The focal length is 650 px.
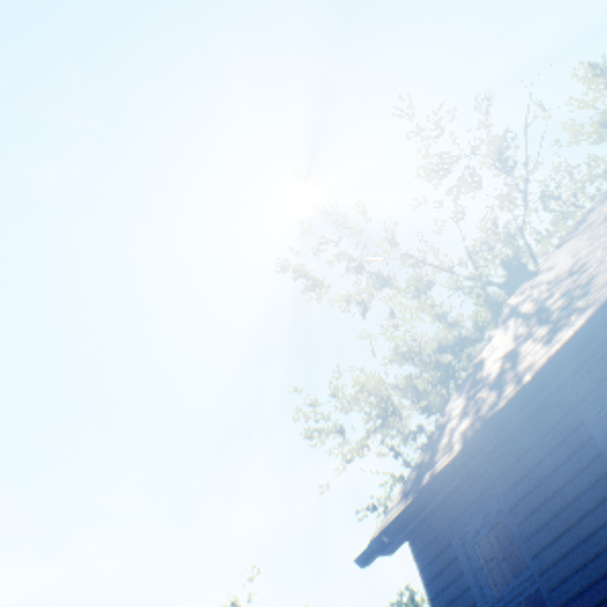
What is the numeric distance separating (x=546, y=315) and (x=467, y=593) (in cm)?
338

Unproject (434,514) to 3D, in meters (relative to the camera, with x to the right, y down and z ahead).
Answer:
(1.66, 2.50, 8.51)

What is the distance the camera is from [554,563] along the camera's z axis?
22.5 feet

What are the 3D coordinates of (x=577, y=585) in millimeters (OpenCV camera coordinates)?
(2685, 2666, 6619)

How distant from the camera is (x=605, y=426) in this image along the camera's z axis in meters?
12.0

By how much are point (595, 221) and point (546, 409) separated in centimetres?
476

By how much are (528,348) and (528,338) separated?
0.57 meters

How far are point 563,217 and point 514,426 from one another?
1543 cm

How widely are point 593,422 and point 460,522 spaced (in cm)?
234

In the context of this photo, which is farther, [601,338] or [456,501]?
[456,501]

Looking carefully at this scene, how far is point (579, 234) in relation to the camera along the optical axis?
11.2 meters

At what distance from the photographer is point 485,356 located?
1148cm

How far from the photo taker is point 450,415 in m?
10.4

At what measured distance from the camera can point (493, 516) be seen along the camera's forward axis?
7674mm

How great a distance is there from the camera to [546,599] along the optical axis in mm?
6929

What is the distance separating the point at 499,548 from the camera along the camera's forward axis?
26.2 feet

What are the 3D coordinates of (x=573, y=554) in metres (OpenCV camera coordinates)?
(2.68, 2.41, 6.66)

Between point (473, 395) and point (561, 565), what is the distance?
3.13 meters

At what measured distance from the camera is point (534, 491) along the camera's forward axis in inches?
280
